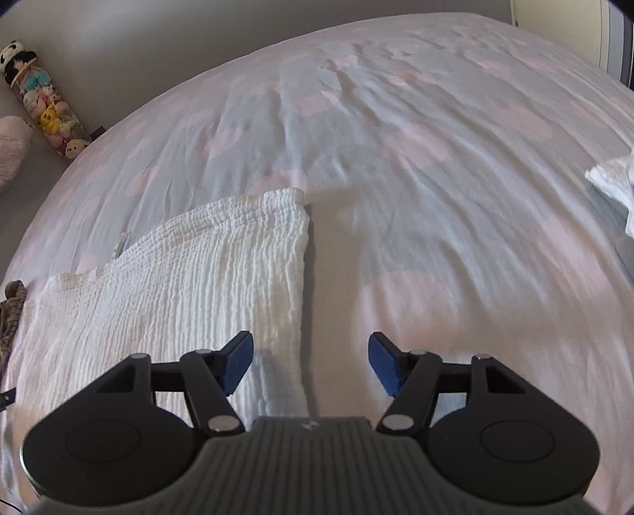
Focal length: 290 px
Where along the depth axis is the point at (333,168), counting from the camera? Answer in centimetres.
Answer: 28.0 centimetres
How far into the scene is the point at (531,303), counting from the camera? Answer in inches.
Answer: 6.0 inches
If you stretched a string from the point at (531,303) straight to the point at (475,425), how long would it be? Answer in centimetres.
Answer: 14.9 centimetres
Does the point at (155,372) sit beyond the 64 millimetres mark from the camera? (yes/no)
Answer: Yes
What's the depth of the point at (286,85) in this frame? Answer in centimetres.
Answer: 46.4 centimetres
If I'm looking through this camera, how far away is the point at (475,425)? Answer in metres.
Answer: 0.051 metres
